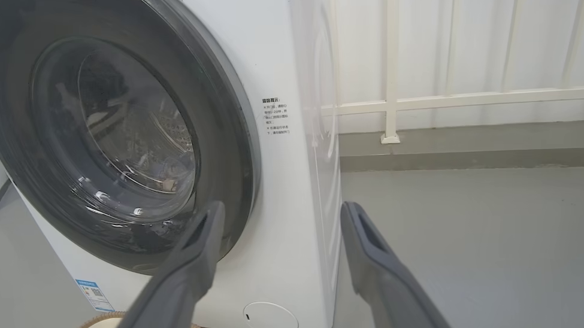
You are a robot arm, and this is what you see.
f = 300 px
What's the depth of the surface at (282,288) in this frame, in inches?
18.6 in
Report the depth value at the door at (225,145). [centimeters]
33.8 cm
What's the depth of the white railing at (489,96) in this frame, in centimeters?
102.0 cm
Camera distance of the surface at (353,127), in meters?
1.190 m
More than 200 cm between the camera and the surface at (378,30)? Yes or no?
no
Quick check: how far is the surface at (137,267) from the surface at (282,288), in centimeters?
24.3 cm
